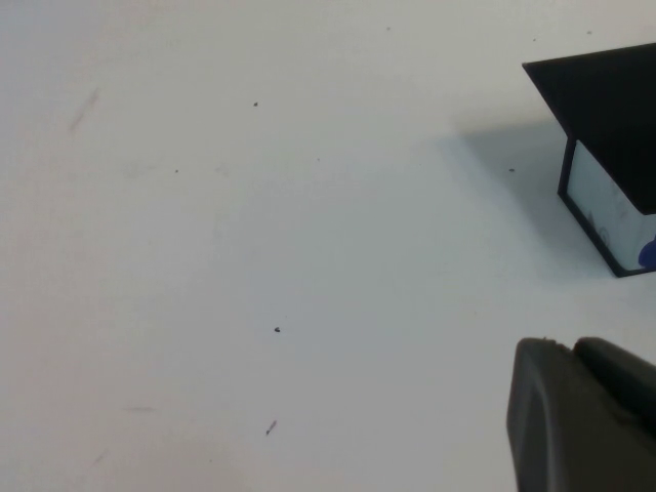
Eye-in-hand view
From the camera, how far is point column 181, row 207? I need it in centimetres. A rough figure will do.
Around 41 centimetres
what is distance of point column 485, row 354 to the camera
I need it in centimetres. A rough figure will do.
Around 29 centimetres
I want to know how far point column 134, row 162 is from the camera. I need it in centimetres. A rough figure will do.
Around 45 centimetres
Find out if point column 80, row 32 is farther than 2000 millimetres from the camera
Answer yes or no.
No
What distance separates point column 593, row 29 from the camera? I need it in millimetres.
Around 503 millimetres
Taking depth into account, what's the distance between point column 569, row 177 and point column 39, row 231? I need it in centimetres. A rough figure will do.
Around 33 centimetres
